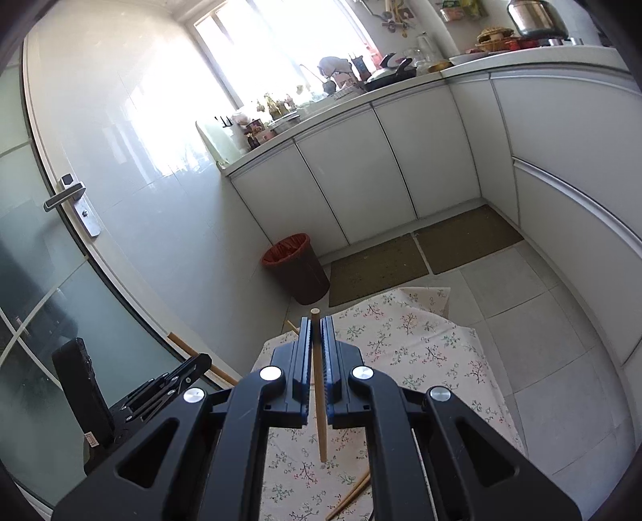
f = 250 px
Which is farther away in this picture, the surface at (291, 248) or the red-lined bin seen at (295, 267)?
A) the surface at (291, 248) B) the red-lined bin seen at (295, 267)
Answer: A
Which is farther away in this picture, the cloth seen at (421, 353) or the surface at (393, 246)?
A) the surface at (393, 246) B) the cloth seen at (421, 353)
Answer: A
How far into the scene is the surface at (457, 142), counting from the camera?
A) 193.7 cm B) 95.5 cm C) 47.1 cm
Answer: B
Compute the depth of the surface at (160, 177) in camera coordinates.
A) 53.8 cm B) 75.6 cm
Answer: B
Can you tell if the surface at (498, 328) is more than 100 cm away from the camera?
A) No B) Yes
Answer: A
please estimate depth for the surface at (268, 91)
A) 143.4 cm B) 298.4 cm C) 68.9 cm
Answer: A
